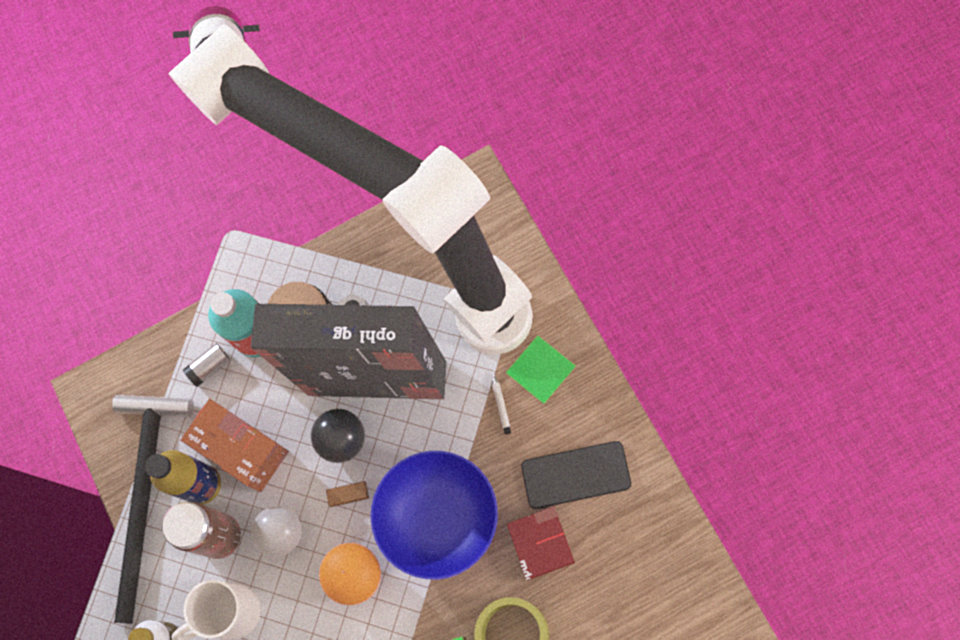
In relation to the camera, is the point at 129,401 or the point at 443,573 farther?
the point at 129,401

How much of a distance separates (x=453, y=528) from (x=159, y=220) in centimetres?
139.5

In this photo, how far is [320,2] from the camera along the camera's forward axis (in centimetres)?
292.1

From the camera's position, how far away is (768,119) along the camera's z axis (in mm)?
2728

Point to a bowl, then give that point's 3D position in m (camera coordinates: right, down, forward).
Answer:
(434, 515), at (-0.062, 0.266, 1.720)

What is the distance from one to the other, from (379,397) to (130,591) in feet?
1.401

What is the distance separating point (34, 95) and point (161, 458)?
1.634 metres

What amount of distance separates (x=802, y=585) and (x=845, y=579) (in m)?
0.084

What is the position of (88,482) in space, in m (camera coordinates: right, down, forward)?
(-0.830, 0.345, 2.682)

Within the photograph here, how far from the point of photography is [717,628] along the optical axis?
164.7 centimetres

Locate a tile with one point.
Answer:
(540, 369)

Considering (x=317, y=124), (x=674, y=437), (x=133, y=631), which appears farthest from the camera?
(x=674, y=437)

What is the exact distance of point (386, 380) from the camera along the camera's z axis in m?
1.657

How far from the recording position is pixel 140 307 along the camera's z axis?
109.17 inches

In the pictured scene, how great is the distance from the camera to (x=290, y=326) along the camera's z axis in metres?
1.510

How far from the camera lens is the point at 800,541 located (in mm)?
2492

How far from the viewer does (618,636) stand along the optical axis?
1.657 m

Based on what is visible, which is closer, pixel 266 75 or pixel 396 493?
pixel 266 75

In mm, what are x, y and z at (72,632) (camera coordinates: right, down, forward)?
(-640, 491, 1985)
